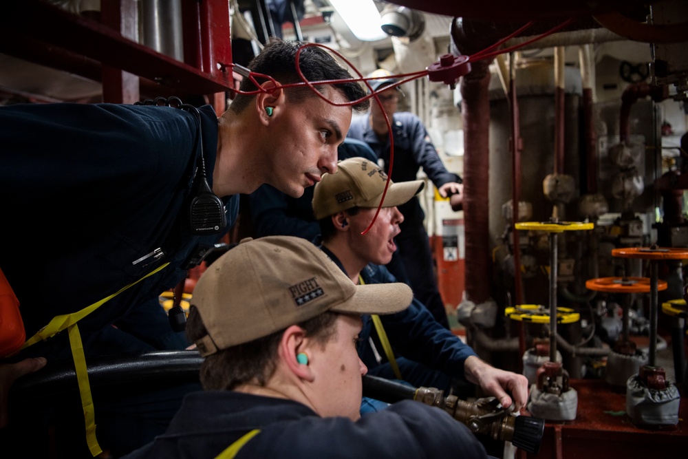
Q: Calculate the distance from the red communication cable near 375,95 to the orange object near 622,285.
A: 1.22 meters.
Q: If I'm looking through this camera, how far away is the red communication cable?
A: 1.40 meters.
Q: Depth-wise, how much farther is the orange object near 622,285 than the spot at pixel 31,310?
A: 0.80 meters.
Q: Report the depth value at the red vertical pipe near 514,211.
A: 2.51 meters.
Q: camera to the yellow valve handwheel near 554,226 distance pls
A: 1.97 meters.
Q: So how far is the spot at pixel 31,310 from the yellow valve handwheel near 554,226?
A: 1.38 meters.
Q: Find the depth of the spot at pixel 660,73.
A: 1.47 meters.
Q: Depth reading at the metal piping near 477,180?
A: 2.65 meters.
